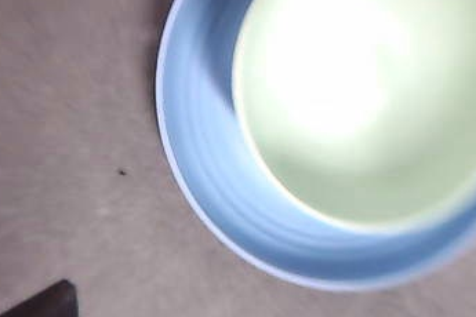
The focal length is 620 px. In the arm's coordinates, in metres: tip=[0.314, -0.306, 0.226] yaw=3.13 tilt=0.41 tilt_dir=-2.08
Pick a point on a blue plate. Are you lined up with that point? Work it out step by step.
Blue plate: pixel (253, 218)
Where the gripper would land: (223, 202)
Gap right in the image ~ 0.016 m
Gap up in the image ~ -0.009 m
Image right, in the arm's axes = (cos(yaw), sin(yaw)) = (cos(3.13), sin(3.13)) = (-1.000, 0.012)
Image up, in the arm's axes = (-sin(yaw), cos(yaw)) = (-0.012, -1.000)
Move = gap right * image right + gap up * image up = 0.016 * (-1.000, 0.012) + (-0.009) * (-0.012, -1.000) = (-0.016, 0.009) m
New position = tip + move = (0.314, -0.306) + (-0.016, 0.009) = (0.298, -0.297) m
Length of the move = sqrt((-0.016)**2 + 0.009**2) = 0.018 m
Lined up (within 0.02 m)? 0.018 < 0.02, so yes
